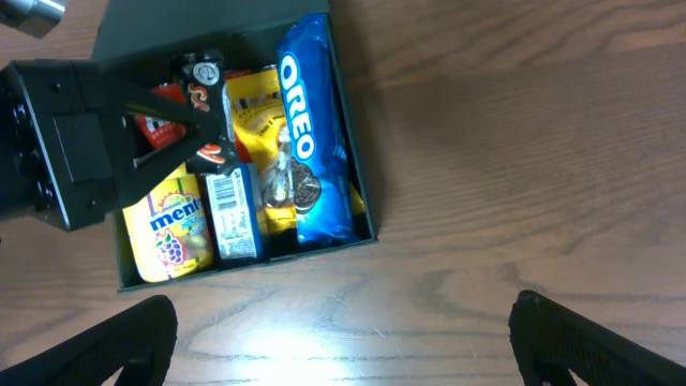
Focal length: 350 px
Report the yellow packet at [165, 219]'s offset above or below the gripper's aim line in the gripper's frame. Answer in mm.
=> 49 millimetres down.
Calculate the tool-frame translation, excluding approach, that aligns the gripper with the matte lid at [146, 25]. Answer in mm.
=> 161 millimetres left; 78 millimetres up.
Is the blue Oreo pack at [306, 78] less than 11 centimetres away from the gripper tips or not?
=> No.
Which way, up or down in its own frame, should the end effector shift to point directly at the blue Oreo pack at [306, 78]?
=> Up.
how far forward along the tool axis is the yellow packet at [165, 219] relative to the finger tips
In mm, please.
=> 143 millimetres.
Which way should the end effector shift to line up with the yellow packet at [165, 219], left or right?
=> Left.
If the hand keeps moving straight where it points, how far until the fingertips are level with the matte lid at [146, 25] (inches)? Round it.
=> 10 inches.
